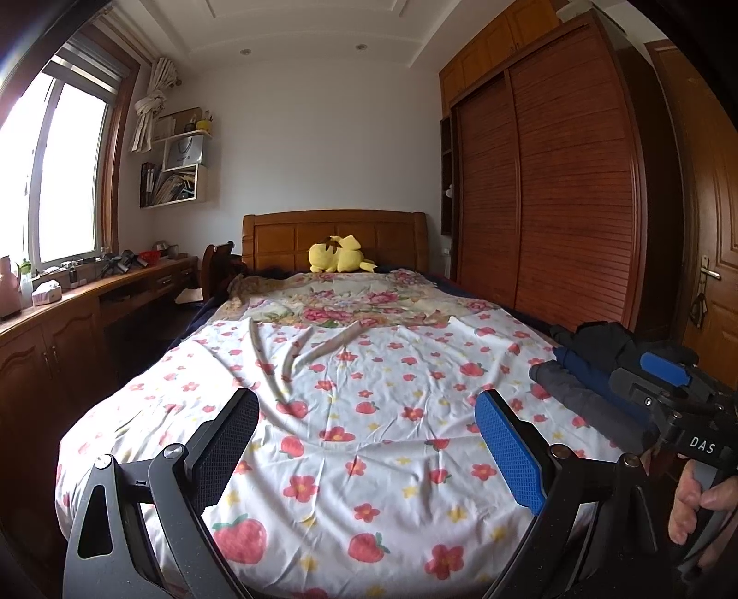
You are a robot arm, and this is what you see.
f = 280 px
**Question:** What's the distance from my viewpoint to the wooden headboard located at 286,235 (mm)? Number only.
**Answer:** 2139

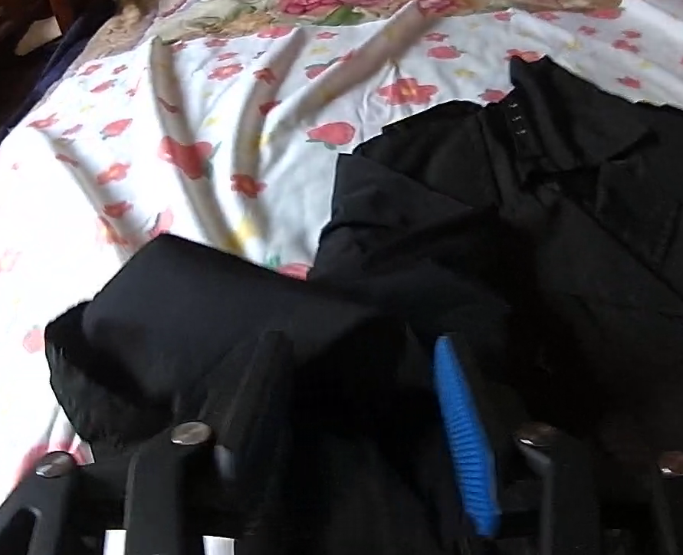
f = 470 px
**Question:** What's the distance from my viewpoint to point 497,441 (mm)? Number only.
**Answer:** 78

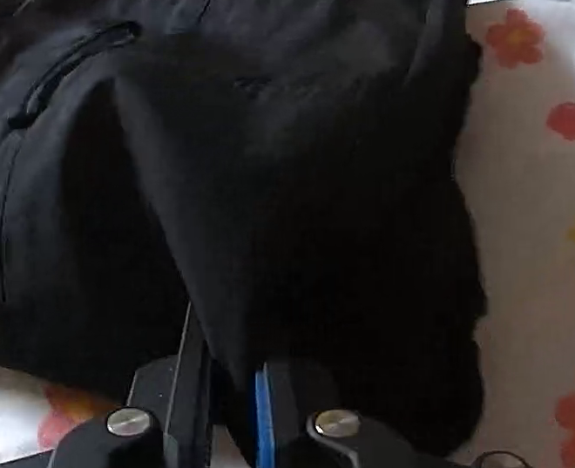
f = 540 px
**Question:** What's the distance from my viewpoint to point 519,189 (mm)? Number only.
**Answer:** 199

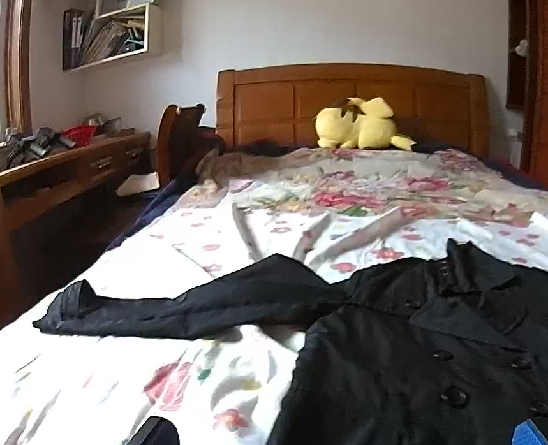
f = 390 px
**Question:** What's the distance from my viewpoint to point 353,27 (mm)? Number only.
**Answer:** 1808

